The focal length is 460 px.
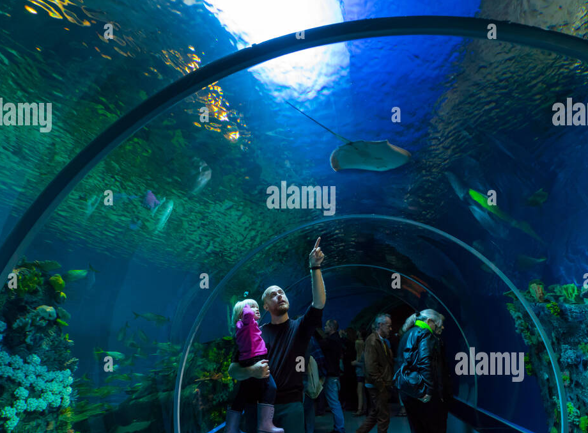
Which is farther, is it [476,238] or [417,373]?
[476,238]

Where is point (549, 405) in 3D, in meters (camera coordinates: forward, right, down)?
(7.44, 4.18, 3.08)

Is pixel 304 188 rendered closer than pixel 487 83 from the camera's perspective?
No

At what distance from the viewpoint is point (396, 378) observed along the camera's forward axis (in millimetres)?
5563

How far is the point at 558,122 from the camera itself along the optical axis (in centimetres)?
517

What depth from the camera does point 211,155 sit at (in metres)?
6.35

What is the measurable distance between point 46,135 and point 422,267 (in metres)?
9.39

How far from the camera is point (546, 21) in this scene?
4131 millimetres

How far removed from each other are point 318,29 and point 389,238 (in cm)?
807

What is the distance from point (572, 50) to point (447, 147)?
319 cm

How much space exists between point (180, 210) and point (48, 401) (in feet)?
10.2

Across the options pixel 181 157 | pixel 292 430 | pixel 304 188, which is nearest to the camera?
pixel 292 430

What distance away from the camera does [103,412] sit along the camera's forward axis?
6109mm

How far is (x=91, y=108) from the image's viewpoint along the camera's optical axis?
473 cm

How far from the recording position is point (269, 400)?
340 centimetres

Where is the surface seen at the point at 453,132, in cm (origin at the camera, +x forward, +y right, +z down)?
(612, 211, -110)

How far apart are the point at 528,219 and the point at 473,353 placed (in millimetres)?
5901

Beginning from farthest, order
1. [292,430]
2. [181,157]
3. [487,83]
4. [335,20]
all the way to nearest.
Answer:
[181,157], [487,83], [335,20], [292,430]

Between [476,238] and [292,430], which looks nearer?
[292,430]

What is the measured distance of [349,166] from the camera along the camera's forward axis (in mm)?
6927

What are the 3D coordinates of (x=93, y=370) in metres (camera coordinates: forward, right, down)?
(6.25, -2.70, 2.07)

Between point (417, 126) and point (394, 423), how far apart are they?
28.2 ft

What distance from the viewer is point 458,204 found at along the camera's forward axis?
7712mm
